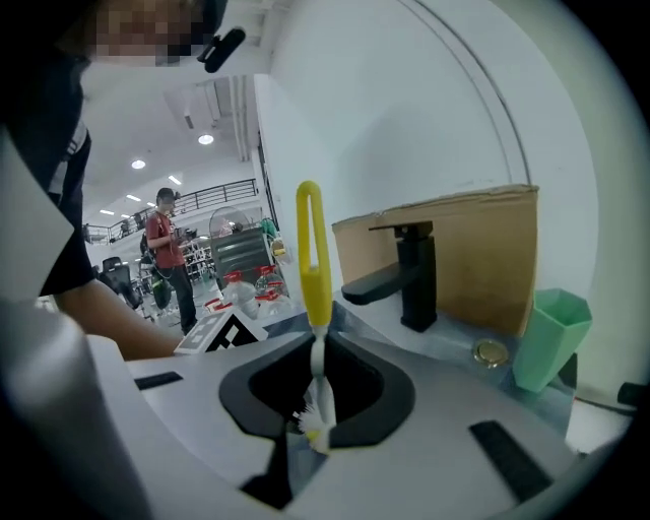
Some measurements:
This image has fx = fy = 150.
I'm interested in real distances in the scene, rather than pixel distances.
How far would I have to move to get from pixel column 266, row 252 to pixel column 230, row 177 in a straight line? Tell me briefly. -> Around 464.5 centimeters.
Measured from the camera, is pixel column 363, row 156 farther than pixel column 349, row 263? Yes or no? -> no
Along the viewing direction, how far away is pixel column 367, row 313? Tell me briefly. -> 29.4 centimeters or so.
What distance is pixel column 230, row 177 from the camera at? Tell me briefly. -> Around 417.1 centimeters.
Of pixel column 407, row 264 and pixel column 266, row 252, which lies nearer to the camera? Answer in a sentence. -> That would be pixel column 407, row 264.
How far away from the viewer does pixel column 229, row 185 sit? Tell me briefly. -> Roughly 430.5 centimeters from the viewpoint.
